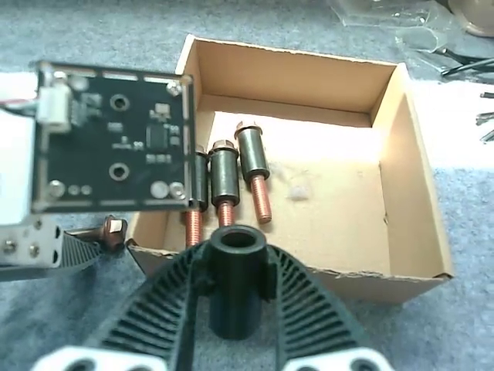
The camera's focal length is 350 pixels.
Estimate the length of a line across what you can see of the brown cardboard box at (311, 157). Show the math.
Real span ≈ 16.4 cm
Endpoints: (286, 50), (345, 296)
Span in the image = √((345 - 286)² + (296 - 50)²) = 253 px
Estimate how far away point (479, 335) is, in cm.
19.9
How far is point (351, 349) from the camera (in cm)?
7.9
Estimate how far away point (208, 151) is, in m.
0.247
